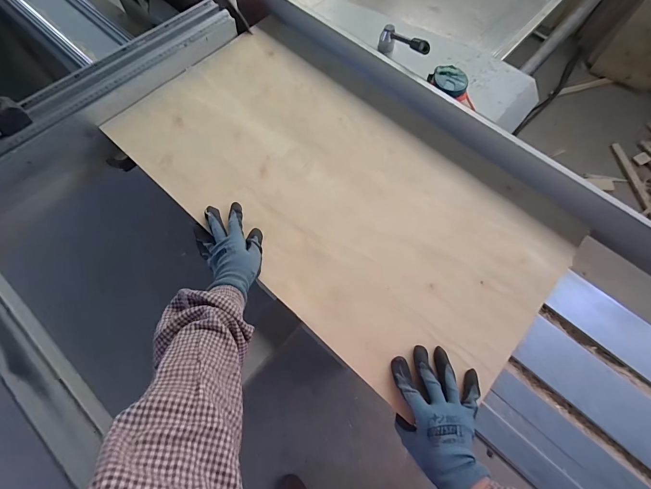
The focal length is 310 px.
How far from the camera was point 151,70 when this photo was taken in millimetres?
602

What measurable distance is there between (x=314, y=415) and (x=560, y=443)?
86.9 centimetres

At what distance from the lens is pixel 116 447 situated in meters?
0.221

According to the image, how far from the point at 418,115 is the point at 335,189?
9.15 inches

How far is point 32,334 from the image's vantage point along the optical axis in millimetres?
467

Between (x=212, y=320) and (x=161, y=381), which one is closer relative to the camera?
(x=161, y=381)

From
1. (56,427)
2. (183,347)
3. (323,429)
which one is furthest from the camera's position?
(323,429)

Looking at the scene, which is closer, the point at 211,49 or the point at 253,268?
the point at 253,268

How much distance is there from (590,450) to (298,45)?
2.816ft

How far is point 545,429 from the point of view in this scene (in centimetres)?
43.1

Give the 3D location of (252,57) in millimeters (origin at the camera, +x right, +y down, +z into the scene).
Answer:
(-157, -405, 665)

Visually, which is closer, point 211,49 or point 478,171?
point 478,171

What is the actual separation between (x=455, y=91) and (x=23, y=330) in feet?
2.666

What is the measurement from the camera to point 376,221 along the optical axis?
0.520 metres

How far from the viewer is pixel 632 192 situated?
5.160ft

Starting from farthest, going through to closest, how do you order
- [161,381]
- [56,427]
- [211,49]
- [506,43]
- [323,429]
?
[323,429]
[506,43]
[211,49]
[56,427]
[161,381]

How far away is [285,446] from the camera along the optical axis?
1.082m

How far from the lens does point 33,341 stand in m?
0.458

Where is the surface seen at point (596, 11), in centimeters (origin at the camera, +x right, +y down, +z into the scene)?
(148.1, -127.1, 168.2)

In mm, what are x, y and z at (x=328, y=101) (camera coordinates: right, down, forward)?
(6, -288, 622)

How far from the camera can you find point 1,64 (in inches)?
44.34

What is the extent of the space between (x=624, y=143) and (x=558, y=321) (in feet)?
5.875
